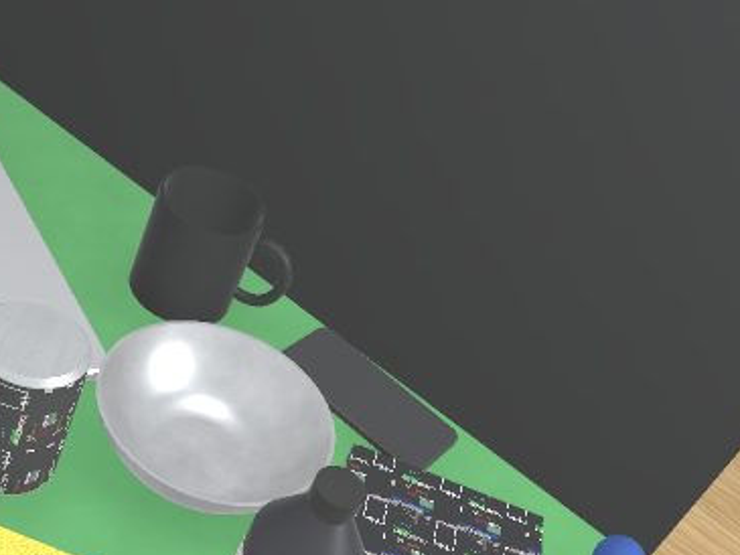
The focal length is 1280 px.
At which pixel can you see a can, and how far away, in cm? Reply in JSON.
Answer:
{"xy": [15, 398], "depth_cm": 75.5}

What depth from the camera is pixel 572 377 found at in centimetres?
136.6

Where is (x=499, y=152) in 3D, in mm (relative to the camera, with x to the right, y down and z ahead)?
(131, -125, 1312)

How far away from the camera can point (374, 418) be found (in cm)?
99.4

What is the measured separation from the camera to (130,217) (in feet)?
3.55

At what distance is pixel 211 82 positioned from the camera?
4.811ft

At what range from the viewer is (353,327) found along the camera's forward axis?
1.49 metres

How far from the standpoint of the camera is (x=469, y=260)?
4.521 ft

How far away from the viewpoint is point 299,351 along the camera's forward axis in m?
1.02

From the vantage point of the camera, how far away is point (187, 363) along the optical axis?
0.93m
